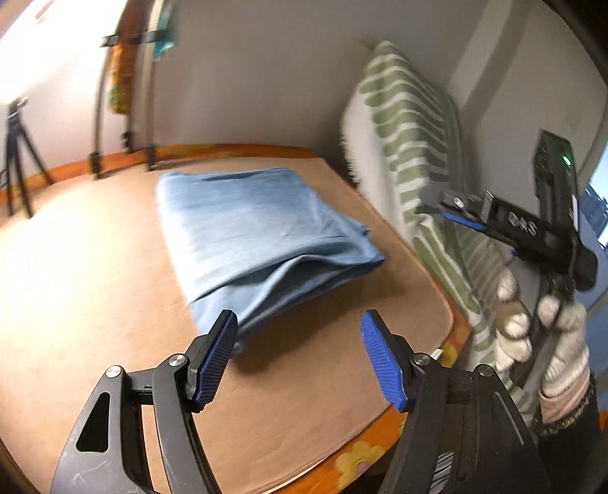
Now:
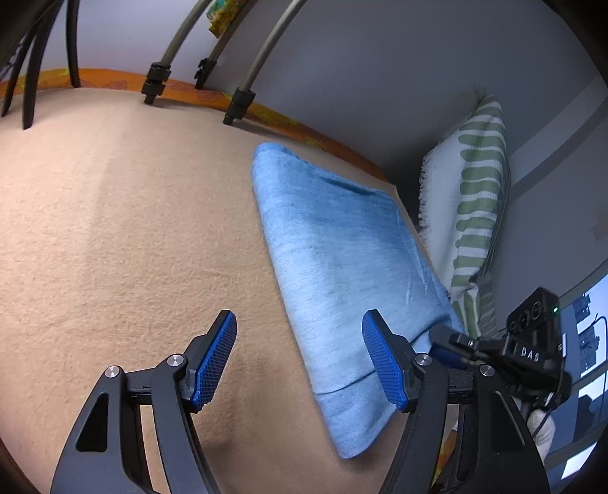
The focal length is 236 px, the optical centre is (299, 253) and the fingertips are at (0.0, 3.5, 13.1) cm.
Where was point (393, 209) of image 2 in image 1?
[287, 177]
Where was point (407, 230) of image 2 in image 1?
[309, 188]
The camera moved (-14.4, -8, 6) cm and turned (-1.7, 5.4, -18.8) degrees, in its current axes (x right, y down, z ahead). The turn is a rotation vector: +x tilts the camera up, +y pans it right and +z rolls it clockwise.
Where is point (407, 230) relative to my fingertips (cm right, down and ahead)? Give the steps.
Match in image 1: (309, 188)
Lens distortion: too large to triangulate
Depth ≈ 30.7 cm
Right of the camera ≈ 15.2 cm
Down from the camera ≈ -3.3 cm
From the fingertips = (right, down, depth) - fingertips = (15.2, -3.3, 30.7) - (0.0, 3.5, 13.1) = (15.2, -6.8, 17.6) cm
Between the fingers? no
